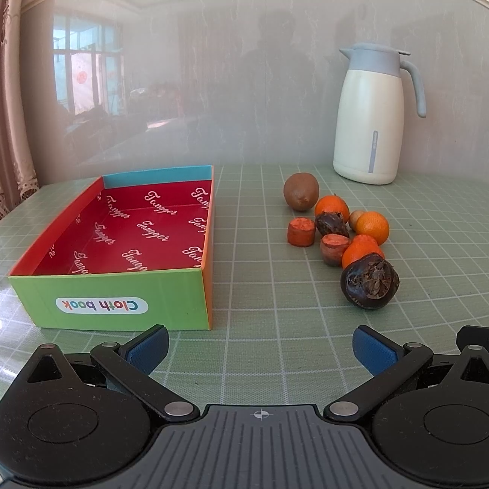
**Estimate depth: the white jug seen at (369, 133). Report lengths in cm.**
41.1 cm

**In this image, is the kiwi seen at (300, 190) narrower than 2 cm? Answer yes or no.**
No

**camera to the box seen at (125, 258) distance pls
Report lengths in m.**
0.265 m

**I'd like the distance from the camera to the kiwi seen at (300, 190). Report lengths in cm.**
34.0 cm

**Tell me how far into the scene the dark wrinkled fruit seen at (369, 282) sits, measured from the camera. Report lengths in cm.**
20.1 cm

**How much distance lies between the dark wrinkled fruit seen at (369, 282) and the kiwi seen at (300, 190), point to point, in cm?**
17.6 cm

